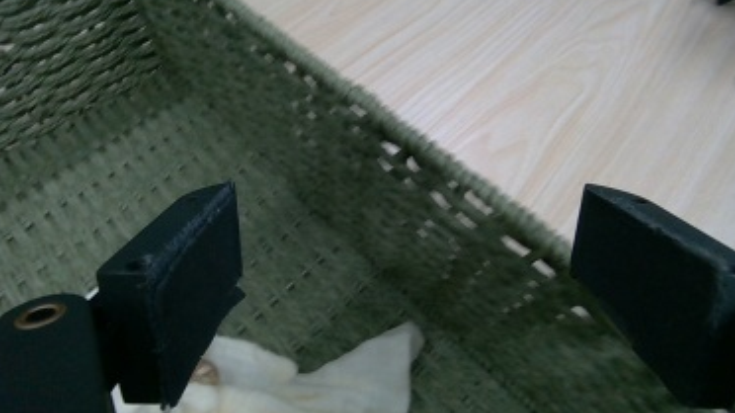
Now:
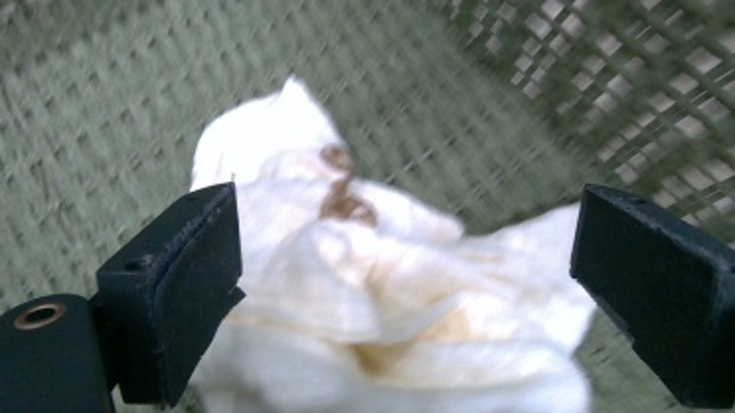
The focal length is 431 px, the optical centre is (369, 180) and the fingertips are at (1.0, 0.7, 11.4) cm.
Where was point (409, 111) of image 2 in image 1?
[257, 264]
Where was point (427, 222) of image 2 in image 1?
[268, 366]
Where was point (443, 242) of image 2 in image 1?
[279, 383]
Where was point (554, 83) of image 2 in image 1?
[369, 223]
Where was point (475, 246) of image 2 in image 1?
[302, 384]
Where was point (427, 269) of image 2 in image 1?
out of view
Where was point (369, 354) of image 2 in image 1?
out of view
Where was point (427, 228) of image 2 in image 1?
[267, 372]
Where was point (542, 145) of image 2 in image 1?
[365, 280]
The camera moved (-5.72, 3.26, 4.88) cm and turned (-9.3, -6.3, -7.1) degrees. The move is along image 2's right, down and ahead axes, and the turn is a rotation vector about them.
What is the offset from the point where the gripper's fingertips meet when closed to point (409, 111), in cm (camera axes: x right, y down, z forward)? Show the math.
Same point in image 1: (257, 264)
Lens distortion: small
With the camera's turn undone = (257, 264) rotated by (9.3, 6.3, 7.1) degrees = (303, 181)
Parallax in x = 303 - 409 = -106 px
Pixels from centre = 303 - 369 = -66 px
Depth = (focal length * move right - pixels from centre * move ahead) / parallax = (431 * (-5.72) - (-66) * 4.88) / (-106) = (-2465.32 - (-322.08)) / (-106) = -2143.24 / (-106) = 20.2 cm
Right of the camera = (x - centre x) * depth / focal length = (409 - 369) * 20.2 / 431 = 1.9 cm
Down from the camera = (y - centre y) * depth / focal length = (111 - 180) * 20.2 / 431 = -3.2 cm
Offset = (right, down, depth) - fingertips = (1.9, -3.2, 20.2) - (1.0, 0.7, 11.4) = (0.9, -3.9, 8.8) cm
Is that point where the fingertips would close? no
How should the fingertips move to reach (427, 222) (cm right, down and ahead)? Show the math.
Same point in image 1: (268, 366)
Lens distortion: small
With the camera's turn undone = (268, 366) rotated by (9.3, 6.3, 7.1) degrees = (304, 275)
Parallax in x = 304 - 427 = -123 px
Pixels from centre = 304 - 369 = -65 px
Depth = (focal length * move right - pixels from centre * move ahead) / parallax = (431 * (-5.72) - (-65) * 4.88) / (-123) = (-2465.32 - (-317.2)) / (-123) = -2148.12 / (-123) = 17.5 cm
Right of the camera = (x - centre x) * depth / focal length = (427 - 369) * 17.5 / 431 = 2.4 cm
Down from the camera = (y - centre y) * depth / focal length = (222 - 180) * 17.5 / 431 = 1.7 cm
Offset = (right, down, depth) - fingertips = (2.4, 1.7, 17.5) - (1.0, 0.7, 11.4) = (1.4, 1.0, 6.1) cm
Is that point where the fingertips would close? no
